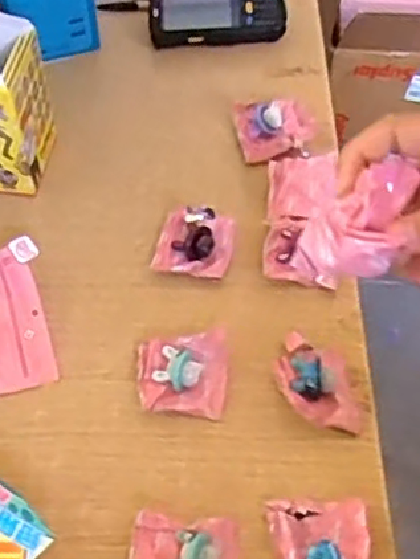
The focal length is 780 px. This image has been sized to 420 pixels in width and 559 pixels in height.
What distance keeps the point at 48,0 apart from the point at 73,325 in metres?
0.372

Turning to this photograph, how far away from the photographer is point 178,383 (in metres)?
0.628

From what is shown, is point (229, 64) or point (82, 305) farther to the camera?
point (229, 64)

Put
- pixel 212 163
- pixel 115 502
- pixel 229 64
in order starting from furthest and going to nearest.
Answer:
pixel 229 64 → pixel 212 163 → pixel 115 502

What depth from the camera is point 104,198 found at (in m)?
0.781

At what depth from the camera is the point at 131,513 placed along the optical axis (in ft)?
1.910

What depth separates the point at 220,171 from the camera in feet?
2.586

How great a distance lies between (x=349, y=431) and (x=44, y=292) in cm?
29.2

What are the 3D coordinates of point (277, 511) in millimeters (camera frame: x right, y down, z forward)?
(48, 169, 566)

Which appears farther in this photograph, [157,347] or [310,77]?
[310,77]

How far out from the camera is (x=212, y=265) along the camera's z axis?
27.76 inches

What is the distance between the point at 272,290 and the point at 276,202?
0.093 m

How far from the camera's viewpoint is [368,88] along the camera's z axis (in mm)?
1217

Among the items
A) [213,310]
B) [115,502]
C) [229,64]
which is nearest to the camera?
[115,502]

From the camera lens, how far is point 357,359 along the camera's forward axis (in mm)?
665

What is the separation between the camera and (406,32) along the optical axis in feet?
3.576

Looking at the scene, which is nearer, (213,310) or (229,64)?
(213,310)

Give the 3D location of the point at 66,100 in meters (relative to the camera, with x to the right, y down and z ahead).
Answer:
(-0.162, -0.202, 0.869)

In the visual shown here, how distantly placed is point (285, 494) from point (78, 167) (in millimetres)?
401

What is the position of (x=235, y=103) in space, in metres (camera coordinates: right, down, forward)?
(0.025, -0.185, 0.831)

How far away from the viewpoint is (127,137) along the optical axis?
835mm

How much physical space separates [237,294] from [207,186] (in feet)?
0.428

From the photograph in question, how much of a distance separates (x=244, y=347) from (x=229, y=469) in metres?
0.110
